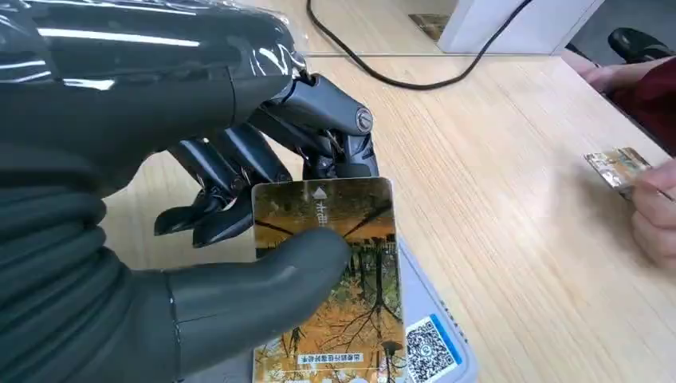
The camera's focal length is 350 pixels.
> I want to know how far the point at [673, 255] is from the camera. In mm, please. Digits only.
227
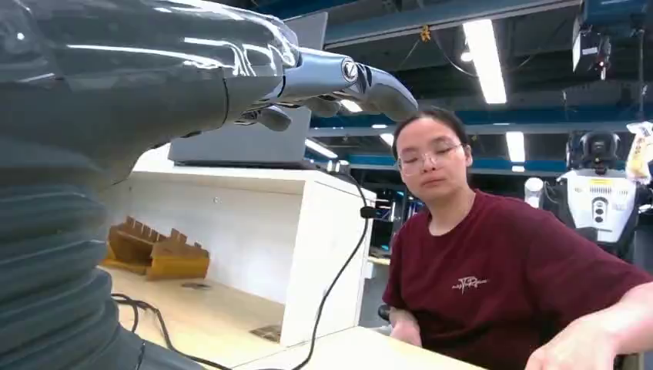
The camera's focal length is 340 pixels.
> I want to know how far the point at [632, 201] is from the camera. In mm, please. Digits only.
1607
